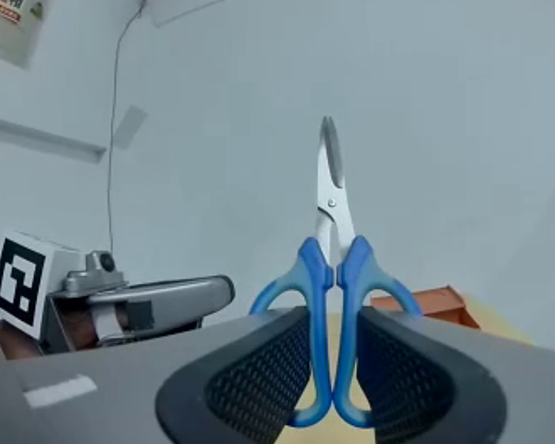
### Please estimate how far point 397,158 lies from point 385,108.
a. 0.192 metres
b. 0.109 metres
a

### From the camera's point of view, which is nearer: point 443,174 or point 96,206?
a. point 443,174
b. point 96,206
a

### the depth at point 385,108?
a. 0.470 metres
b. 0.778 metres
b

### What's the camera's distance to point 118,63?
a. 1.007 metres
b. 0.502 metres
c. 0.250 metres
a

